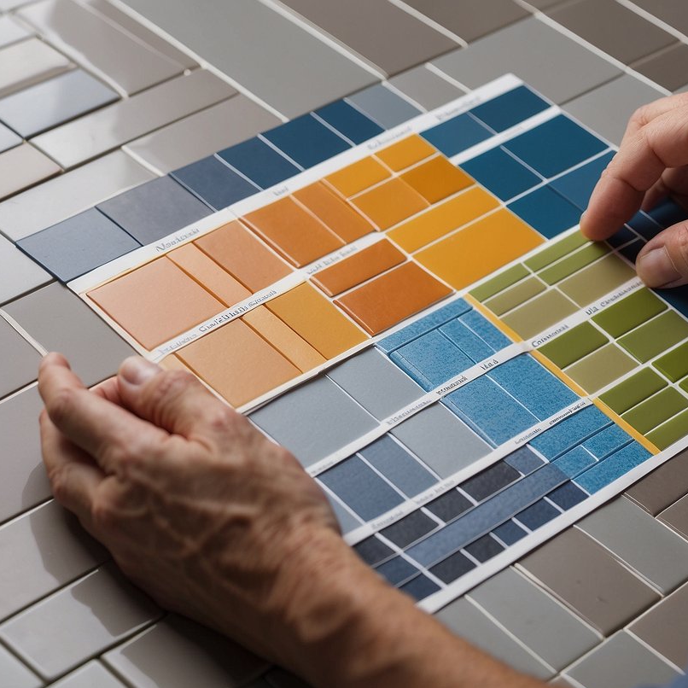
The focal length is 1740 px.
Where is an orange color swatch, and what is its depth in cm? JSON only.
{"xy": [156, 302], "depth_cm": 90.6}
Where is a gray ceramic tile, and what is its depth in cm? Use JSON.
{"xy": [132, 117], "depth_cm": 101.1}
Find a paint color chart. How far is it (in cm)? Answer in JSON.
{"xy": [440, 325], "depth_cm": 92.0}
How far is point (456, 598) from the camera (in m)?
0.82
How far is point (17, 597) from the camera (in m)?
0.80
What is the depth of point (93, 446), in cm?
81.1
